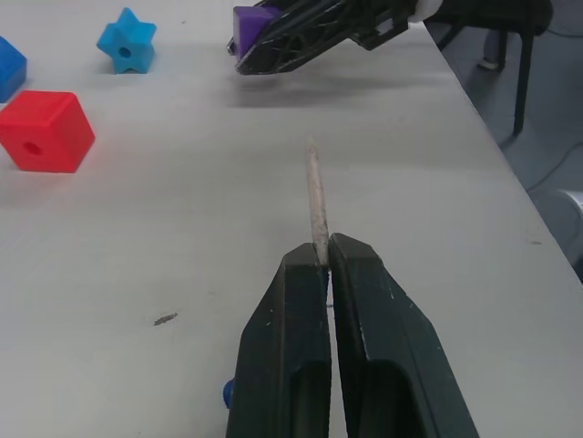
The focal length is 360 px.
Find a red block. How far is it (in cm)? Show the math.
Position in the image: (47, 136)
Endpoints: (47, 91), (47, 172)
Size in the image = 172 - 91 = 81 px
Physical size ≈ 3.9 cm
Distance = focal length · physical size / size in the image = 360 · 3.9 / 81 = 17.3 cm
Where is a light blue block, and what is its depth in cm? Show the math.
Position in the image: (126, 38)
Endpoints: (113, 69), (143, 23)
Size in the image = √((143 - 113)² + (69 - 23)²) = 55 px
Physical size ≈ 3.7 cm
Distance = focal length · physical size / size in the image = 360 · 3.7 / 55 = 24.2 cm
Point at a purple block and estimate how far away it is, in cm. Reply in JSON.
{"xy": [250, 18], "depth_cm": 18.9}
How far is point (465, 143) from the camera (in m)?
0.201
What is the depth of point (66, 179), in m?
0.178
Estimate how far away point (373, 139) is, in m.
0.202
